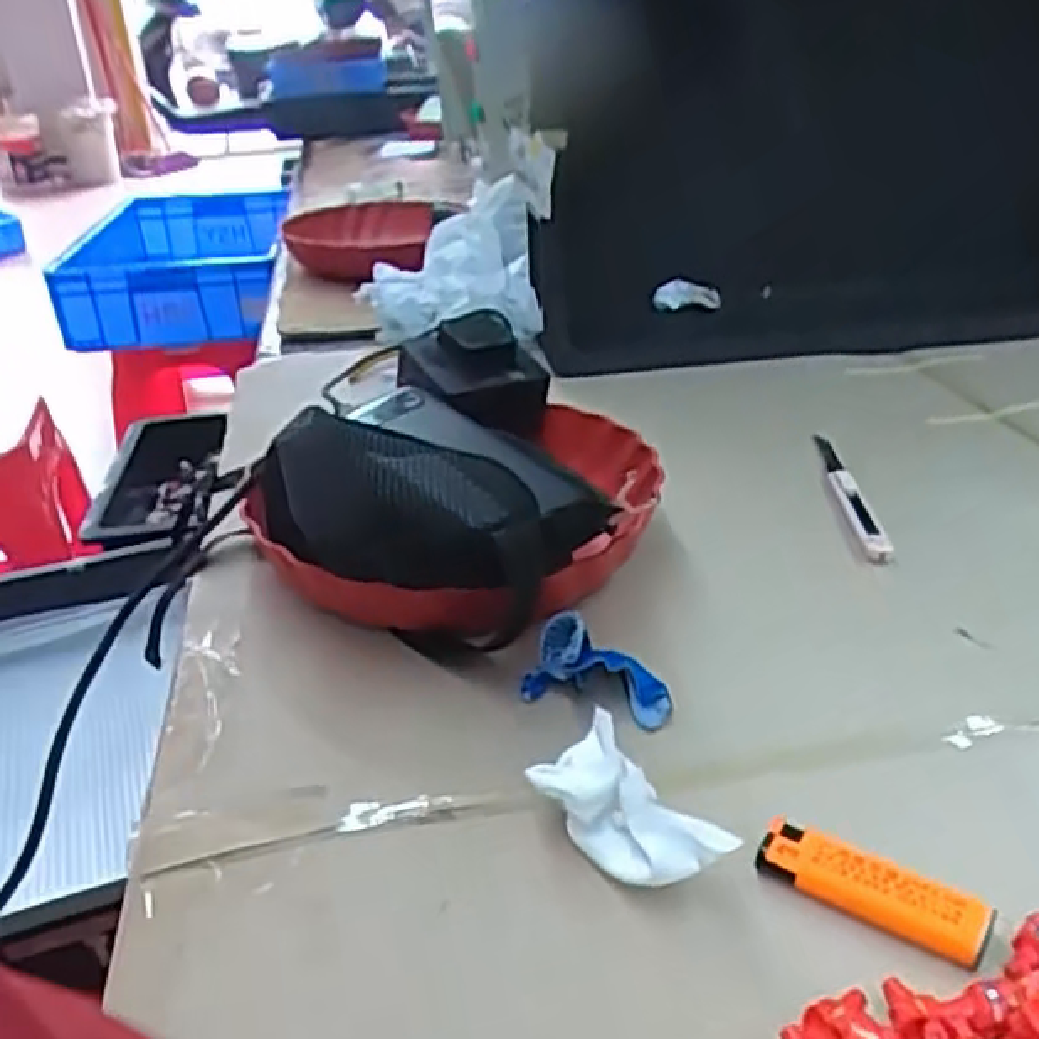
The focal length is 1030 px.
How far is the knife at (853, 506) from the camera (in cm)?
66.6
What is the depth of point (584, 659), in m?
0.471
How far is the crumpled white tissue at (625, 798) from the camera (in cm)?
38.9
